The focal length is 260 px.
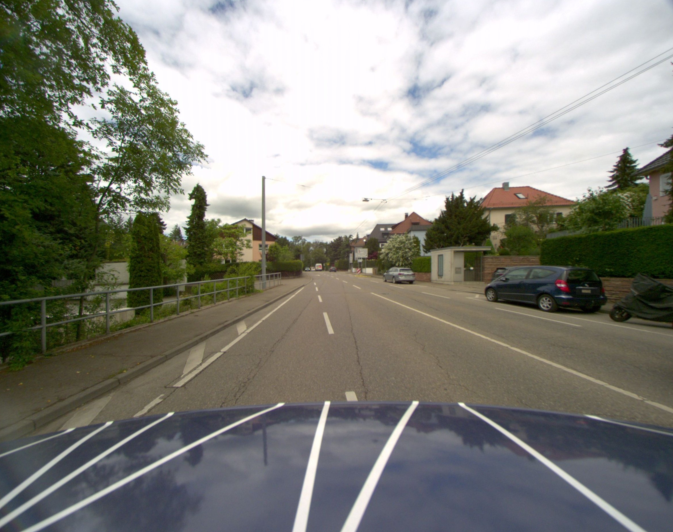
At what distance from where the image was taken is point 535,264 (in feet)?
66.6

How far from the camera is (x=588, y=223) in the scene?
1215 centimetres

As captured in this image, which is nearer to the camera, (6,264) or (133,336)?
(6,264)

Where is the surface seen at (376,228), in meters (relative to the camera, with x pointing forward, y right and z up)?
(70.03, 10.64, 9.83)

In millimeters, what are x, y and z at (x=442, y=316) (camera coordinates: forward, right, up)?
(8656, 3458, -1658)

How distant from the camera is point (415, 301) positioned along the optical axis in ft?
40.3

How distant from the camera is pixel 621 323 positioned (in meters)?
7.43

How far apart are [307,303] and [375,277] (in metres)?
24.9

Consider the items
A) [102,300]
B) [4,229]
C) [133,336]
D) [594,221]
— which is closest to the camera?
[4,229]

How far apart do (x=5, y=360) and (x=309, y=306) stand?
8438 mm

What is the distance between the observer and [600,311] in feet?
29.0

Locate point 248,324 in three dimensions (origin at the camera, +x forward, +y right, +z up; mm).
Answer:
(8041, -2759, -1837)

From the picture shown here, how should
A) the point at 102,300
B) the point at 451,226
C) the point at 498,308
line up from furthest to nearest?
the point at 451,226
the point at 498,308
the point at 102,300

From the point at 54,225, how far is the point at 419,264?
25722mm

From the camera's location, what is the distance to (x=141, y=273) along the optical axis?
14548mm

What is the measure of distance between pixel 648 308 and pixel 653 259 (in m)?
3.75

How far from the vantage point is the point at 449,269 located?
21.5m

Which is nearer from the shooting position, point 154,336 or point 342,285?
point 154,336

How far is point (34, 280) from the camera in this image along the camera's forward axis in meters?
4.47

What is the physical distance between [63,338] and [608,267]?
17.3 metres

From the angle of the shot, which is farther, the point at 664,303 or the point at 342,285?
the point at 342,285

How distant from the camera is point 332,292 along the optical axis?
1736cm

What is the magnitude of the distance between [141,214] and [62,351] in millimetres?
3348
